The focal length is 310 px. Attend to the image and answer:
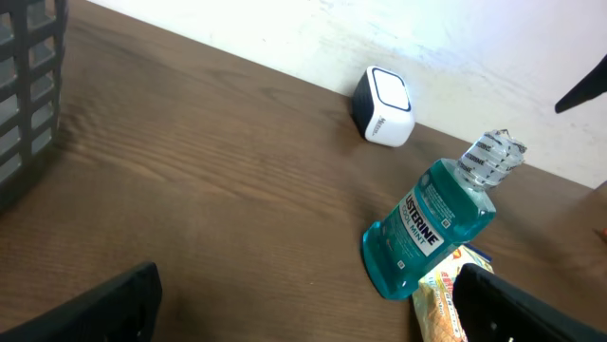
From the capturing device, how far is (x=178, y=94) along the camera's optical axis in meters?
0.406

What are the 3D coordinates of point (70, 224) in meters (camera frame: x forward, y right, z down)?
(0.232, -0.179, 0.040)

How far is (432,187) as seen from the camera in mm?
254

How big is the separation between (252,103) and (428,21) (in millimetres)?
354

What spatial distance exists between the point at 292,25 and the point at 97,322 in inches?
21.81

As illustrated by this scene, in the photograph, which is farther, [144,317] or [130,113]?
[130,113]

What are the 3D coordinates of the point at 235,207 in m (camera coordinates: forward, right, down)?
(0.309, -0.070, 0.035)

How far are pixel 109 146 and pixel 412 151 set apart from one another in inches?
18.58

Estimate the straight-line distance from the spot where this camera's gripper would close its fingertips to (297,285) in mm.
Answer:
190

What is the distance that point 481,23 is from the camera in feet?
1.836

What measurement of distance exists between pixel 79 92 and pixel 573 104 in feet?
1.525

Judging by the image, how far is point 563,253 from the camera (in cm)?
52.1

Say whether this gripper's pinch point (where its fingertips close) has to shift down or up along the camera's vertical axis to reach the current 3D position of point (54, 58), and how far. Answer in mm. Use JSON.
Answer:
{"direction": "up", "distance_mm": 104}

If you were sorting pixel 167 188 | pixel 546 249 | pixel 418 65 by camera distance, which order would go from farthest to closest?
pixel 418 65 > pixel 546 249 > pixel 167 188

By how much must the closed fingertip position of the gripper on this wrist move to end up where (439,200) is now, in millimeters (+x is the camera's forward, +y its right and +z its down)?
(151, 108, -11)

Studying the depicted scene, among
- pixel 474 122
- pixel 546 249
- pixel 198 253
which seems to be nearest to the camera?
pixel 198 253

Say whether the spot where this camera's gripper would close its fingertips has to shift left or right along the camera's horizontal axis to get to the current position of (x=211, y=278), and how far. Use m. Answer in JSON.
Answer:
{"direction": "left", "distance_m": 0.074}

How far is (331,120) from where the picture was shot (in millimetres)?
531

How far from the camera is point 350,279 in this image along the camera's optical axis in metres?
0.301

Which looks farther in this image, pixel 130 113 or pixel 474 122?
pixel 474 122

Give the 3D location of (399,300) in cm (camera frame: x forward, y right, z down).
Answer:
(30.5, 9.3, 12.8)

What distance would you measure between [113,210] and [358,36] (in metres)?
0.486

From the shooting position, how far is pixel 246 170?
0.353 m

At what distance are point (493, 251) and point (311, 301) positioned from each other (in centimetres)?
31.5

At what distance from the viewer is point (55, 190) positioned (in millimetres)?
246

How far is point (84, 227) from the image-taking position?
235mm

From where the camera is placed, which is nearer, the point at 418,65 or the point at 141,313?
the point at 141,313
